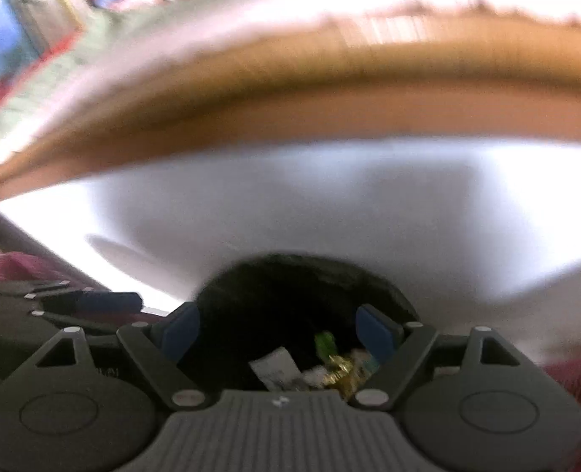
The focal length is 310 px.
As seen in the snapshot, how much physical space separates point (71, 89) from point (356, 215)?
0.862 feet

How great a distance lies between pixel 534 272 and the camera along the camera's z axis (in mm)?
255

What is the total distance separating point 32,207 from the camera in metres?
0.399

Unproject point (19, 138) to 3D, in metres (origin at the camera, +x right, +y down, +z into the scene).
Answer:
(-0.261, -0.094, 0.208)

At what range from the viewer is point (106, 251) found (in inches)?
18.95

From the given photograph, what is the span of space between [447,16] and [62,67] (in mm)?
492

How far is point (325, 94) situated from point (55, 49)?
0.597 meters

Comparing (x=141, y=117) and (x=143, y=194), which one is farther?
(x=143, y=194)

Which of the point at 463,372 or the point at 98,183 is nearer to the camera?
the point at 463,372

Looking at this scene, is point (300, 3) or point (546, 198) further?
point (546, 198)

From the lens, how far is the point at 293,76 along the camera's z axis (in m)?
0.116

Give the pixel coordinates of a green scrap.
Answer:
[324,339]

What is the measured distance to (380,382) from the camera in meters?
0.063

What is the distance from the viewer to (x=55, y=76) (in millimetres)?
314

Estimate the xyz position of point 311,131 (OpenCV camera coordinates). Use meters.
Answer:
(0.011, -0.053, 0.155)

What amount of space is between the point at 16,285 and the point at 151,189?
0.508 ft

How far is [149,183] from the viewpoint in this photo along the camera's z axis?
269 mm

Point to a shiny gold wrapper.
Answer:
[342, 370]

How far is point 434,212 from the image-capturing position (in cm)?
22.1
